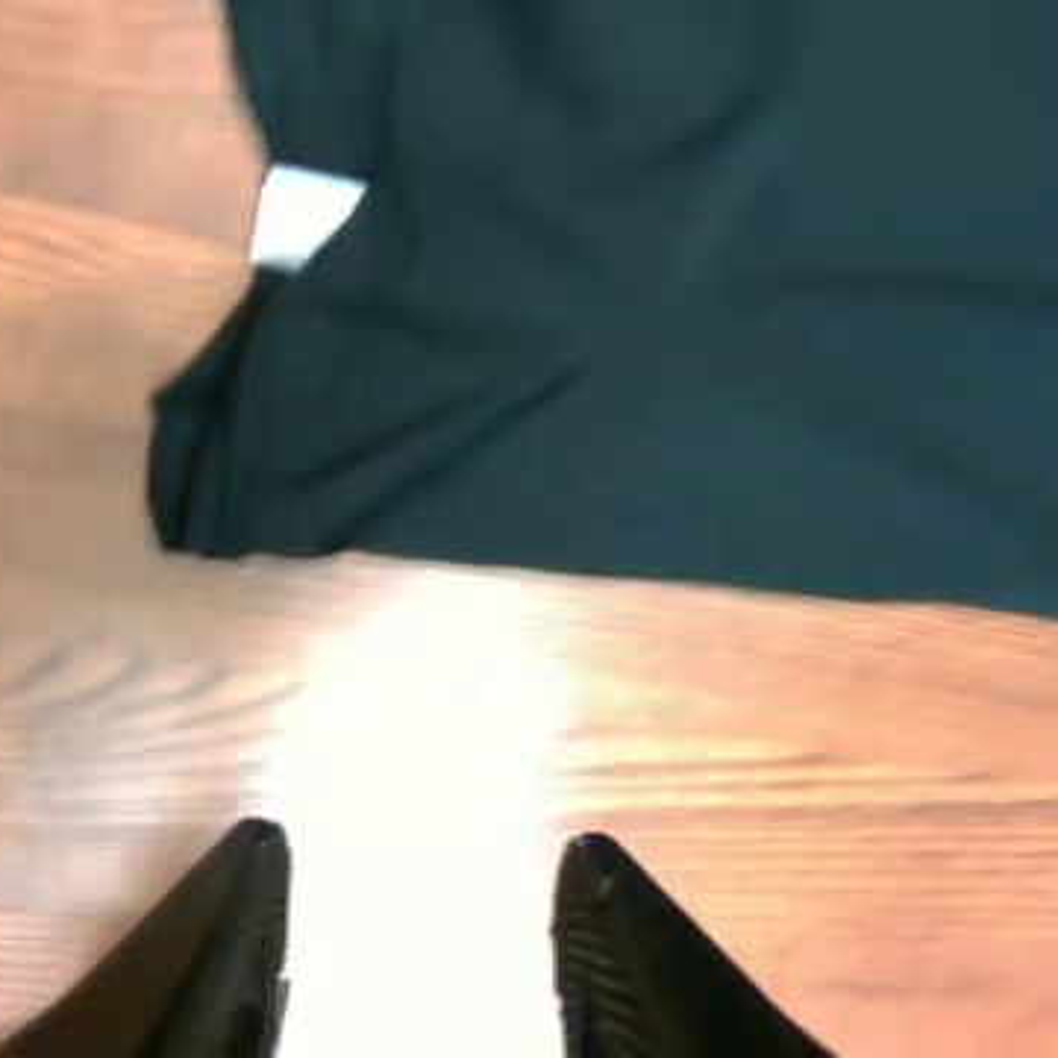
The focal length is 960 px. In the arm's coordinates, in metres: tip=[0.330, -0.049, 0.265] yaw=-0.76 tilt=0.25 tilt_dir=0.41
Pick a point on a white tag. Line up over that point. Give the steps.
White tag: pixel (304, 216)
Going straight down, the gripper lands at: (356, 463)
Gap right in the image: about -0.018 m
Gap up in the image: about 0.089 m
Image right, in the arm's axes = (cos(yaw), sin(yaw)) = (cos(-0.76), sin(-0.76)) = (0.725, -0.689)
Image up, in the arm's axes = (-sin(yaw), cos(yaw)) = (0.689, 0.725)
Move = gap right * image right + gap up * image up = -0.018 * (0.725, -0.689) + 0.089 * (0.689, 0.725) = (0.048, 0.077) m
Goal = tip + move = (0.330, -0.049) + (0.048, 0.077) = (0.378, 0.028) m
Length of the move = sqrt(0.048^2 + 0.077^2) = 0.091 m
Lined up already (within 0.02 m)? 0.091 >= 0.02, so no
